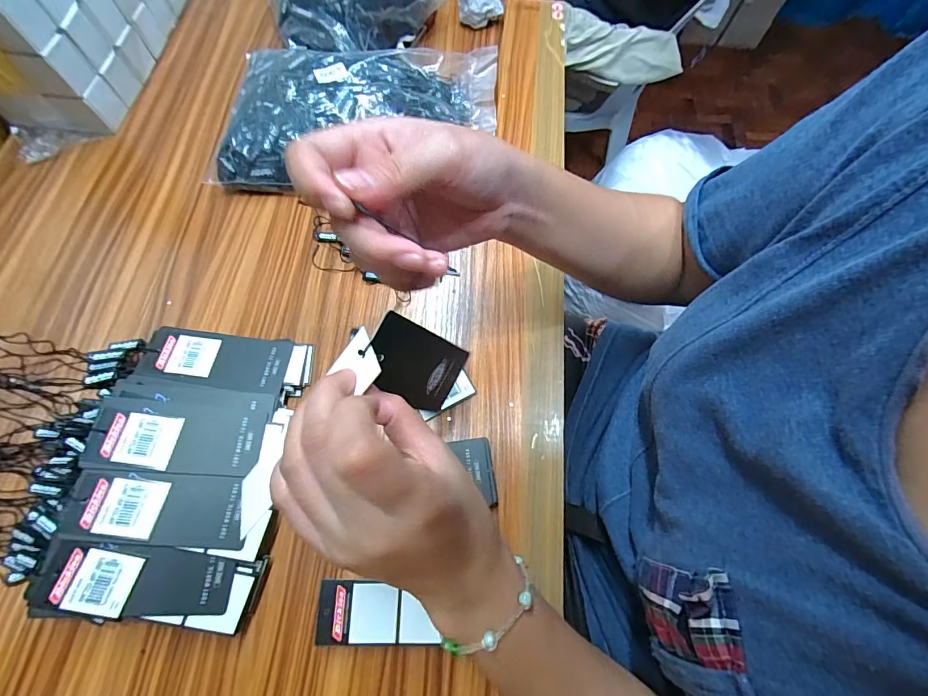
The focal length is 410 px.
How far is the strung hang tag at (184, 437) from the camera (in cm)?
29.8
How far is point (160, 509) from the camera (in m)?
0.279
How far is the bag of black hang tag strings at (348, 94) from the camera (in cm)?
42.5
